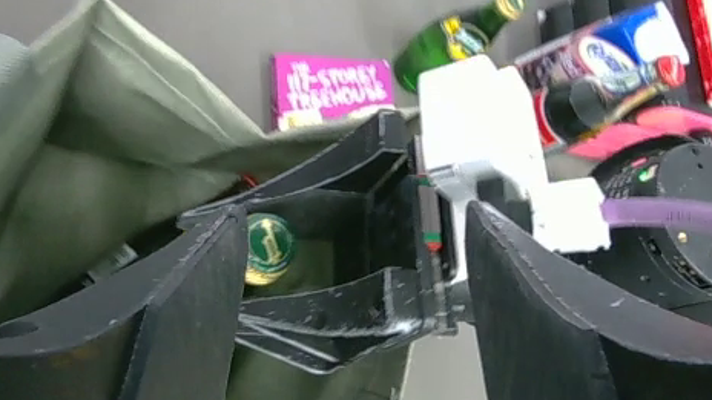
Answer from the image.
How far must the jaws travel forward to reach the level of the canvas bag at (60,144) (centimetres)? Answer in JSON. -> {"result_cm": 23.1}
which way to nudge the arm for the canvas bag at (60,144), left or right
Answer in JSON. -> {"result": "left"}
